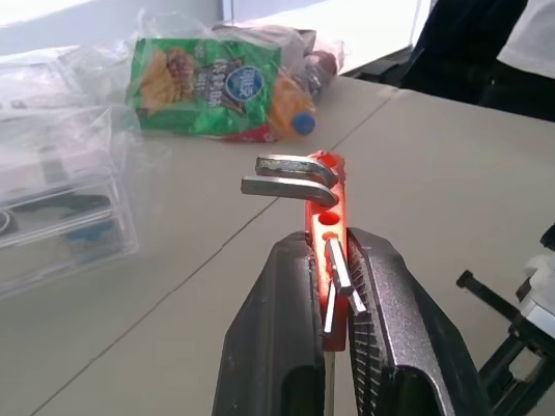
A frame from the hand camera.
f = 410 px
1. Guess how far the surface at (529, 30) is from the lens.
0.671 m
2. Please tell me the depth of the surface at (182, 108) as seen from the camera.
0.528 m
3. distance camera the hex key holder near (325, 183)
0.088 m
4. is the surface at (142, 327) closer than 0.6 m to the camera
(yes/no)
yes
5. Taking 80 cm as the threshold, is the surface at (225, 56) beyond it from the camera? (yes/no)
no
